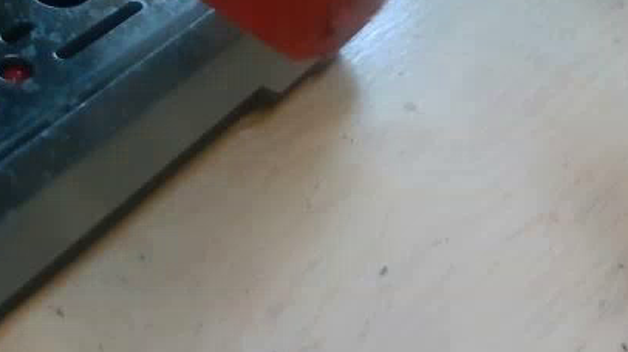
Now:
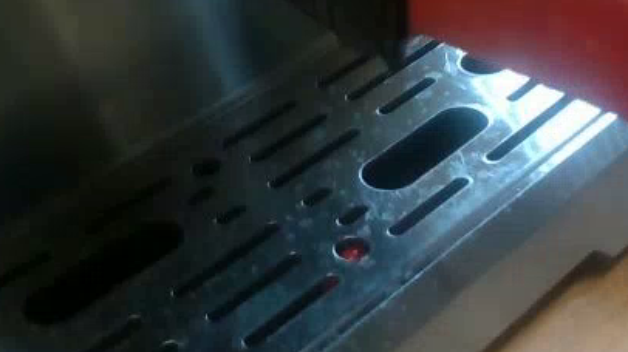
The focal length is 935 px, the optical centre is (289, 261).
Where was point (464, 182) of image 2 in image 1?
[138, 7]
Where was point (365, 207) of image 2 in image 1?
[32, 25]
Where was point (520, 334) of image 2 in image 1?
[190, 162]
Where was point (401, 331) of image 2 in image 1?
[63, 161]
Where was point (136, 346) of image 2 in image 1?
out of view
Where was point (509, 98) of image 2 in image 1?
out of view
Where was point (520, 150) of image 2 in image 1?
out of view
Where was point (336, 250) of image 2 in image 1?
out of view
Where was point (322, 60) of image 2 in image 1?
out of view
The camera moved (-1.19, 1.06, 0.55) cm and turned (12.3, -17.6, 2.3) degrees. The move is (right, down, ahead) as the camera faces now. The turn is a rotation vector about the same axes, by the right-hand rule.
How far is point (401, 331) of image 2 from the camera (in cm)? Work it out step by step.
Same point in image 1: (63, 161)
Lens distortion: small
With the camera's turn undone = (63, 161) rotated by (-12.3, 17.6, -2.3) degrees = (356, 367)
Disparity in x = 356 - 401 = -45 px
Pixels from centre = 356 - 289 = 67 px
Depth = (focal length * move right - pixels from centre * move ahead) / disparity = (935 * (-1.19) - 67 * 0.55) / (-45) = (-1112.65 - 36.85) / (-45) = -1149.5 / (-45) = 25.5 cm
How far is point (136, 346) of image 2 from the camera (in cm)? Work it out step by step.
Same point in image 1: out of view, so can't triangulate
Depth: about 25.8 cm
